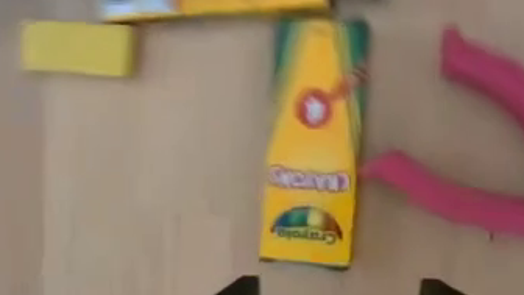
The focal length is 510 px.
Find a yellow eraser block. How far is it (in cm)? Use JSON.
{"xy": [83, 49], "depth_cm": 21.7}
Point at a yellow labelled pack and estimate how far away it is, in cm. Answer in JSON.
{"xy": [322, 44], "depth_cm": 19.6}
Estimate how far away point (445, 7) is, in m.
0.20
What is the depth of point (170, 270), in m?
0.23
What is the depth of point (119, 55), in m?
0.21
